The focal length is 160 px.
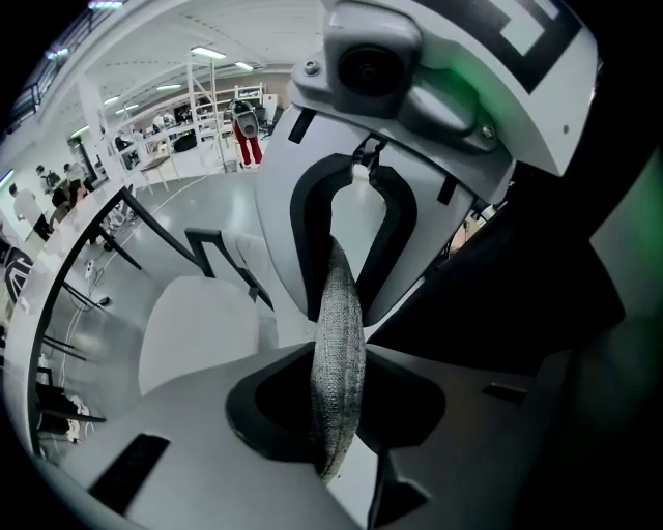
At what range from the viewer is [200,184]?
1.619 meters

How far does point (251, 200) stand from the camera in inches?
60.03

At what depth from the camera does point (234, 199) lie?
150.2 cm

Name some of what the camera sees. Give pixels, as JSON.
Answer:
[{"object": "seat", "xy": [202, 325]}]

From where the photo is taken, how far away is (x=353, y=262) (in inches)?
48.81

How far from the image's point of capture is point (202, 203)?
54.92 inches

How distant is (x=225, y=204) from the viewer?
1429mm

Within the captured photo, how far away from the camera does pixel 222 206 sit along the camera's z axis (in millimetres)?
1403
